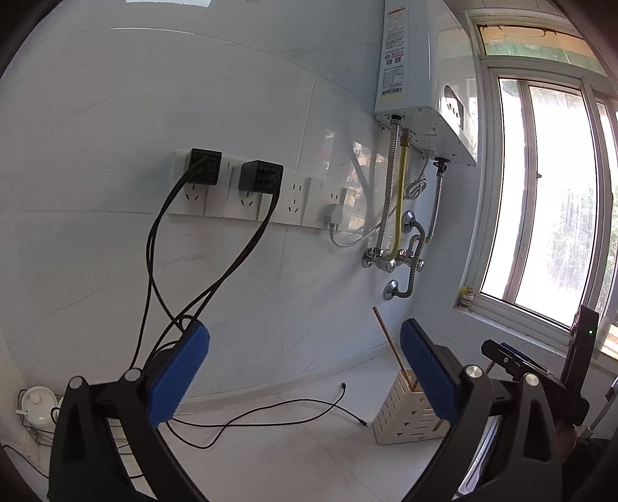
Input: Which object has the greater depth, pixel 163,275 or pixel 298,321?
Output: pixel 298,321
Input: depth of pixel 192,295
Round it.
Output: 35cm
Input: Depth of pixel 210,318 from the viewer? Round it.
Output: 38cm
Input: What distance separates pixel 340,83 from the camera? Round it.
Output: 38cm
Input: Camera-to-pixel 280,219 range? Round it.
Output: 39cm
